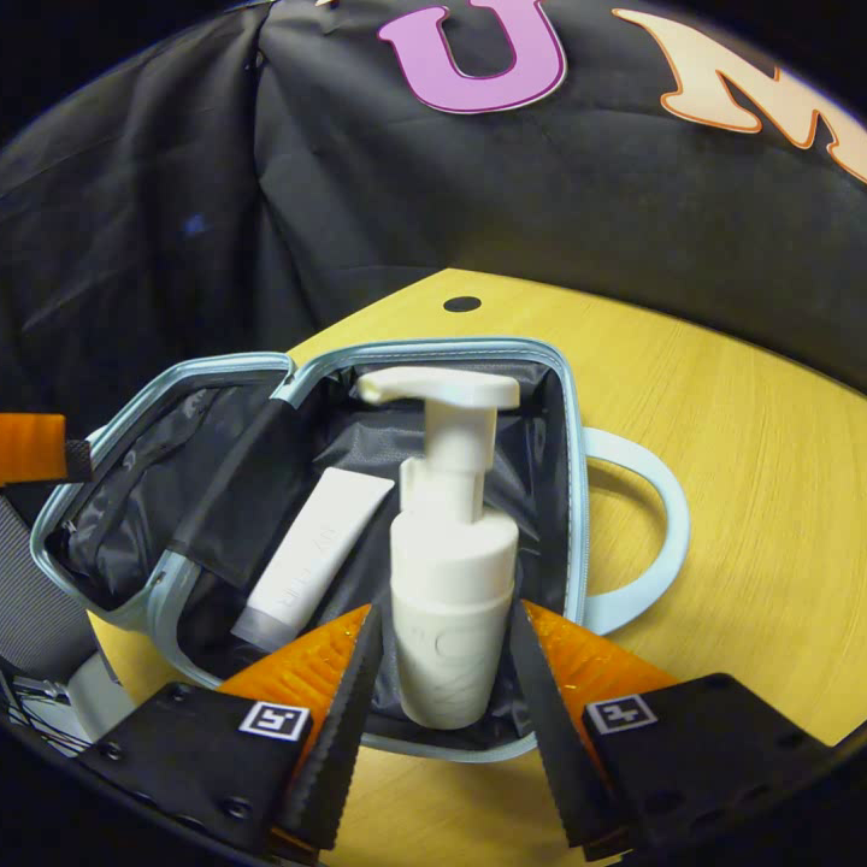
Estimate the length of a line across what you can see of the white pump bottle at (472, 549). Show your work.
True size ≈ 3.9 cm
Endpoints: (389, 549), (518, 549)
Size in the image = 518 - 389 = 129 px
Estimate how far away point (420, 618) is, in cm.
11.1
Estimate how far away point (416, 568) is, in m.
0.107
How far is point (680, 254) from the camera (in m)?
0.344
